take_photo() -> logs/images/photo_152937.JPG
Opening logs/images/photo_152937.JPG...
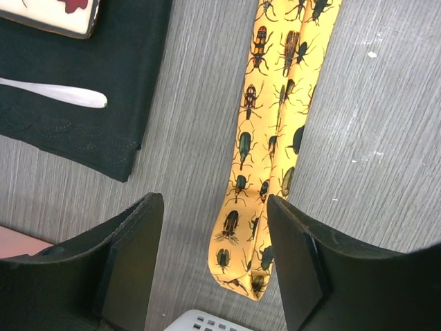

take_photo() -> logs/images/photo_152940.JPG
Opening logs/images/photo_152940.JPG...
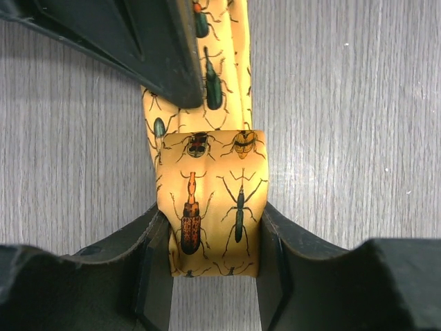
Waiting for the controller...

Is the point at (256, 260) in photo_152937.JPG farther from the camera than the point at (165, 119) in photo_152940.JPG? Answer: Yep
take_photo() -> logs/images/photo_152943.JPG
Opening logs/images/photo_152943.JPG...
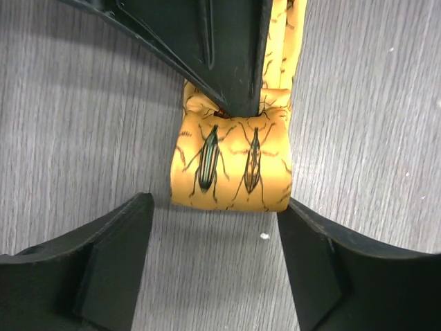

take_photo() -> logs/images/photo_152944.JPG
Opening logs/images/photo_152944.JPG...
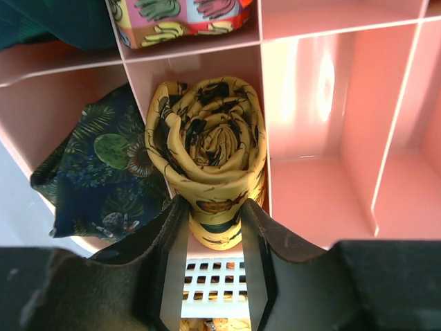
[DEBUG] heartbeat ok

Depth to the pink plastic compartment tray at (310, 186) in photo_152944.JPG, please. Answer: 188 millimeters
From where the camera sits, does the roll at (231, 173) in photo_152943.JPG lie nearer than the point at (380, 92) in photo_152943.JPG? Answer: Yep
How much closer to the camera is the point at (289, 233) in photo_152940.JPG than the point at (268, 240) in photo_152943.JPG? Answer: 75 millimeters
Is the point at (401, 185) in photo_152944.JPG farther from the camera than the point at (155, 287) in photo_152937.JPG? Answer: Nope
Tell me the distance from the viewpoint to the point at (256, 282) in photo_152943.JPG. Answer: 164 millimeters
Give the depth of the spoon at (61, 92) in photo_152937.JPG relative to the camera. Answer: 252 millimeters
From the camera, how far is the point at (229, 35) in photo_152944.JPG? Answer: 114 millimeters
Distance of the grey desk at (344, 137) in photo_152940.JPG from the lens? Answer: 155 millimeters
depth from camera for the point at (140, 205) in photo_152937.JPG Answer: 121 millimeters
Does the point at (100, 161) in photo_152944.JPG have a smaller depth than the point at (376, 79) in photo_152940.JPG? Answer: Yep
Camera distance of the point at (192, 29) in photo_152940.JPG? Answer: 121 millimeters
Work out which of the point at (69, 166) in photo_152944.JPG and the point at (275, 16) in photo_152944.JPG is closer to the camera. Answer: The point at (69, 166) in photo_152944.JPG
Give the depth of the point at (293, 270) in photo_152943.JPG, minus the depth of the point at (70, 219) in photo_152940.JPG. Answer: -35 millimeters
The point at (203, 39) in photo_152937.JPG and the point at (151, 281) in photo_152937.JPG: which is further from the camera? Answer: The point at (203, 39) in photo_152937.JPG
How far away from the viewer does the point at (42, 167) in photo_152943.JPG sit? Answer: 150 millimeters
